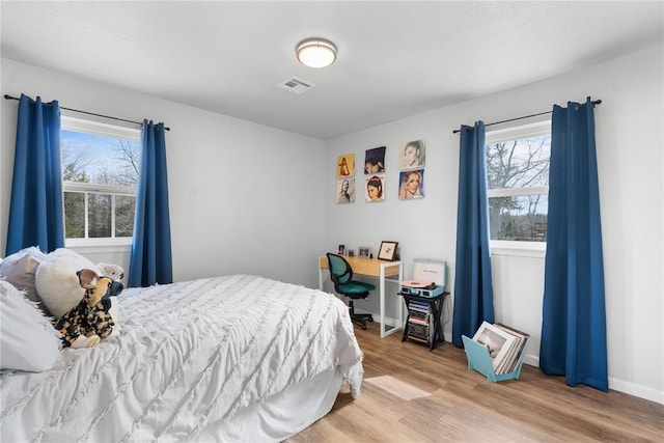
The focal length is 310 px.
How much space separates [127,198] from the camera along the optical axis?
10.1 feet

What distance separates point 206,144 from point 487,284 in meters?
3.23

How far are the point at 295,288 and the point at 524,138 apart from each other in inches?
99.3

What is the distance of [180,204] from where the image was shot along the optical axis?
3.29 meters

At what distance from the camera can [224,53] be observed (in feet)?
7.52

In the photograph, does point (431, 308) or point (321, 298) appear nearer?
point (321, 298)

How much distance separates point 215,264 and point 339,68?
2.43 metres

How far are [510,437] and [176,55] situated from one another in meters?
3.36

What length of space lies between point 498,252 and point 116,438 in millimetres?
3042

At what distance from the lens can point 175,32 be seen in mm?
2041

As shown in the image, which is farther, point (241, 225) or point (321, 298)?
point (241, 225)

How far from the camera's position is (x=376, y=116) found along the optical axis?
12.0 feet

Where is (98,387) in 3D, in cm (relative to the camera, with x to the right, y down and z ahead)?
(-94, 66, 125)

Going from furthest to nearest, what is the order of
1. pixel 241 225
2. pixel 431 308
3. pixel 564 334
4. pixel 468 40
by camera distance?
pixel 241 225 → pixel 431 308 → pixel 564 334 → pixel 468 40

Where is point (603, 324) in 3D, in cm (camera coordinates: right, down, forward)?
(200, 76, 231)

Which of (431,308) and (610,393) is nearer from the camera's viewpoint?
(610,393)

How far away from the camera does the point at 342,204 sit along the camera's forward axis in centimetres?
440

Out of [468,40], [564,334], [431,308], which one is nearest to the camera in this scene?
[468,40]

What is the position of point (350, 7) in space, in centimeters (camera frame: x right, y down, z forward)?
(10, -123, 179)

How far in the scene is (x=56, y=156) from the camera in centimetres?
252

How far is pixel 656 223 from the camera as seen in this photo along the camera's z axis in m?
2.22

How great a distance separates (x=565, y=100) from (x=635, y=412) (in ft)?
7.66

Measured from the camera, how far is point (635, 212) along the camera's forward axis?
2.29 metres
